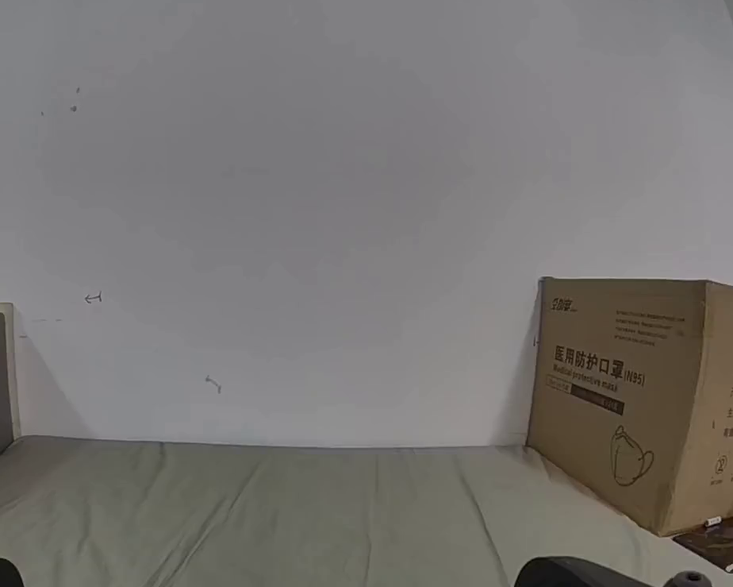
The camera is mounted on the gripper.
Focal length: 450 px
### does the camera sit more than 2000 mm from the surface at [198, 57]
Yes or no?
No.

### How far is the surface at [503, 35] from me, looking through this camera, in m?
Roughly 1.260 m.

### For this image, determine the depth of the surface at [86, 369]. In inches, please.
Roughly 40.2 in.

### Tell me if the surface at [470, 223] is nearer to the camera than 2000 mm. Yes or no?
Yes.

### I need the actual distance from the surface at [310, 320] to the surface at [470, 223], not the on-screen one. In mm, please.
Roughly 515 mm.

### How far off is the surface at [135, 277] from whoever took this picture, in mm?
Roughly 1054 mm.

